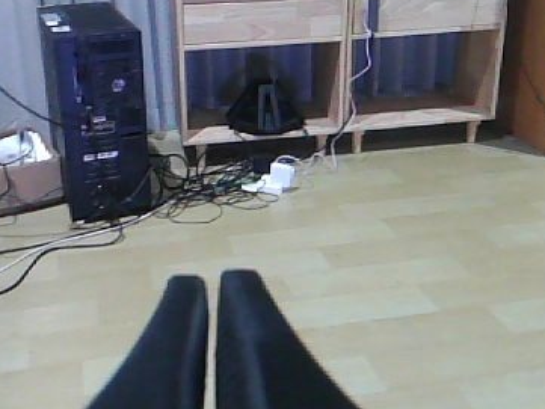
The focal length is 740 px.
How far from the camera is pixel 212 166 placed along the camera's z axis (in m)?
2.667

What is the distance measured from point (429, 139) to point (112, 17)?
1.330 meters

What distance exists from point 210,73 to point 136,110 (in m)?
0.746

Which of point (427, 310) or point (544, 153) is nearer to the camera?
point (427, 310)

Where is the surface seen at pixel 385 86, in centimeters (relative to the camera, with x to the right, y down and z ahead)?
(46.5, -48.4, 309.6)

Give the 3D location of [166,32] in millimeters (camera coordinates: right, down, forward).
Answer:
(-406, -662, 2824)

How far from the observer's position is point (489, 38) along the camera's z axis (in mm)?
2786

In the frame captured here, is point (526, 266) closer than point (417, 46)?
Yes

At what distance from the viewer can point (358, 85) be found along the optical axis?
3.029 m

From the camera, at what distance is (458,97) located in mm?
3024

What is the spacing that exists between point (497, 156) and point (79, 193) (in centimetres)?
150.2

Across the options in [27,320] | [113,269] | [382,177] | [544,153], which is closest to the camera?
[27,320]

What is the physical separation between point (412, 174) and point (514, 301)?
31.58 inches

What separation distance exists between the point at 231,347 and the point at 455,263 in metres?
2.039

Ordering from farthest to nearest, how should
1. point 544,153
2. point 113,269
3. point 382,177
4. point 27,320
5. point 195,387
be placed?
point 544,153, point 382,177, point 113,269, point 27,320, point 195,387

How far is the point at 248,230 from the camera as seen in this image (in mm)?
2231

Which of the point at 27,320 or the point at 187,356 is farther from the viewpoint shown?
the point at 27,320

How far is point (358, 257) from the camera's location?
2093mm

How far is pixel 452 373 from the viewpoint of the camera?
1.650m

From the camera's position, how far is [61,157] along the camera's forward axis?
2302 millimetres

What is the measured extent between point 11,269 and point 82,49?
2.089 ft

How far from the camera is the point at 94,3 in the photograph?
2481 millimetres

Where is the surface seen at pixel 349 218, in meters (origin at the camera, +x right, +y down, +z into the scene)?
(0.232, 0.040, 2.312)
